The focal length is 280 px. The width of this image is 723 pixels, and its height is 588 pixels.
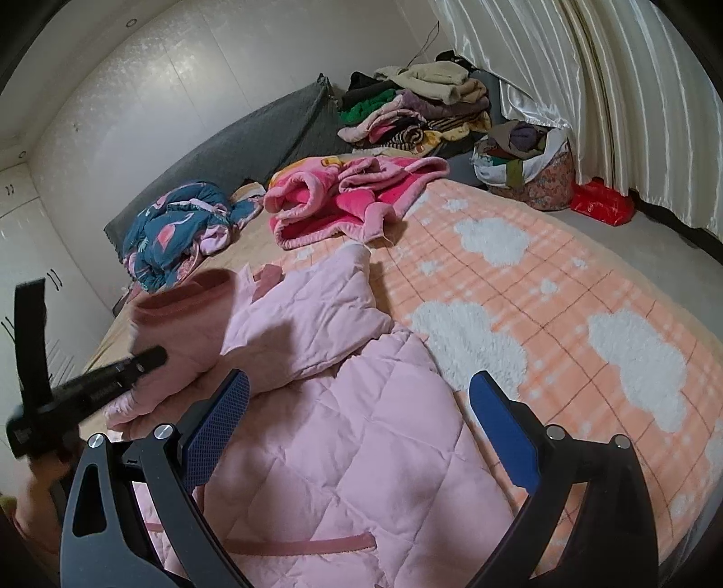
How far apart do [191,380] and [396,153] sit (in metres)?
1.459

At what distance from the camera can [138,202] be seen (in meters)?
1.626

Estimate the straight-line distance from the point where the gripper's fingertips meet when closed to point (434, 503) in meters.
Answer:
0.111

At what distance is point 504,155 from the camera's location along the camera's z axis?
111.3 centimetres

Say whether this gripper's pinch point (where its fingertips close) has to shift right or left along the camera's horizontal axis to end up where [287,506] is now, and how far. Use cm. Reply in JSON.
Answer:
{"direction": "left", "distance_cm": 6.1}

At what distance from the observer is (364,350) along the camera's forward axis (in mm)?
285

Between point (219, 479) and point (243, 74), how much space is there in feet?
8.031

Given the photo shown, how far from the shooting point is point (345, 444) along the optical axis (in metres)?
0.204

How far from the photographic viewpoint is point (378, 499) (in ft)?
0.515

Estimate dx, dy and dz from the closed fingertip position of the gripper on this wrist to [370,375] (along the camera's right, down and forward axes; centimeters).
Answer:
(0.9, 3.7, 12.1)

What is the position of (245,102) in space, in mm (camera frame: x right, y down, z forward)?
(-898, -1518, 1637)

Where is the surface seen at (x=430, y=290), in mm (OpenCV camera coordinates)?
(93, -9, 361)

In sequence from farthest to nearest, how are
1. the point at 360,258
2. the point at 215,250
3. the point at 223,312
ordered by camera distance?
the point at 215,250 > the point at 360,258 > the point at 223,312

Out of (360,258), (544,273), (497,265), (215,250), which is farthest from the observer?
(215,250)

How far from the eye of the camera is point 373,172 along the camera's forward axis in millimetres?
717

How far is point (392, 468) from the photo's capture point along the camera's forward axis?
171 millimetres

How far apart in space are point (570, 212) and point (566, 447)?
149.4 centimetres

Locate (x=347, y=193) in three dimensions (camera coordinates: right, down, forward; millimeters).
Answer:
(-31, -249, 639)

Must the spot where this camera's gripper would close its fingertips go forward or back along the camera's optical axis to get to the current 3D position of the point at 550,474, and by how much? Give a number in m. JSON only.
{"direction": "back", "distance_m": 0.082}

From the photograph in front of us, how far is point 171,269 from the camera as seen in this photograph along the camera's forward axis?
108.4 centimetres

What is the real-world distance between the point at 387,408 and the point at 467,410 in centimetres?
7.1

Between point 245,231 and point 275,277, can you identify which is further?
point 245,231

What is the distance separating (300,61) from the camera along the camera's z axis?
1551 millimetres

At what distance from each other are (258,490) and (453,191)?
647 millimetres

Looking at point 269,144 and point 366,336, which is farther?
point 269,144

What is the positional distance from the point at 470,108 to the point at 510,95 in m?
0.291

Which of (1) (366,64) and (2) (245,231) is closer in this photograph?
(2) (245,231)
